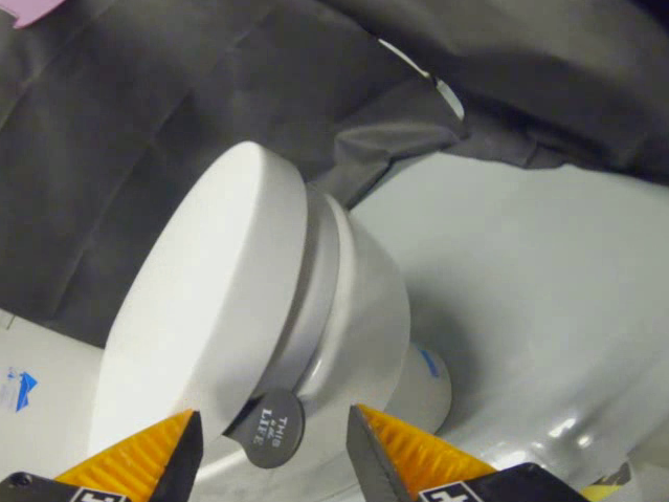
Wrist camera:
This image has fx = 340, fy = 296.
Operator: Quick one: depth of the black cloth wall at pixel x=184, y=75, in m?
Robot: 0.713 m
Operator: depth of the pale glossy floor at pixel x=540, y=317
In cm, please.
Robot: 46.3 cm
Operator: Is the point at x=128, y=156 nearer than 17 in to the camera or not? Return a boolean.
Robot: false
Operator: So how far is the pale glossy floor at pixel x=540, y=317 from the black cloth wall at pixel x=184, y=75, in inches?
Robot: 39.3 in
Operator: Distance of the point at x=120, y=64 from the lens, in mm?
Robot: 604 mm
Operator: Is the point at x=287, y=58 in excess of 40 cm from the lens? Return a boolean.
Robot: true
